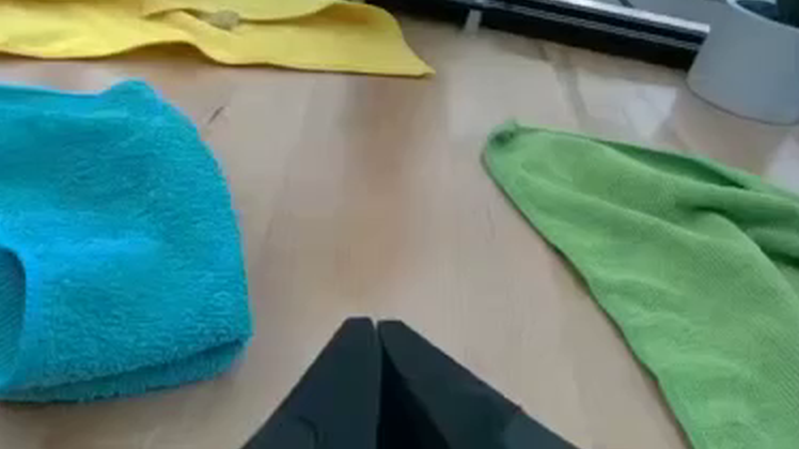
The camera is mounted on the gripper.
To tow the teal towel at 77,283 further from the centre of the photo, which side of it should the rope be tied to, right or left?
left
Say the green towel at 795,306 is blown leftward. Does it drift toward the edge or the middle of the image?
the middle
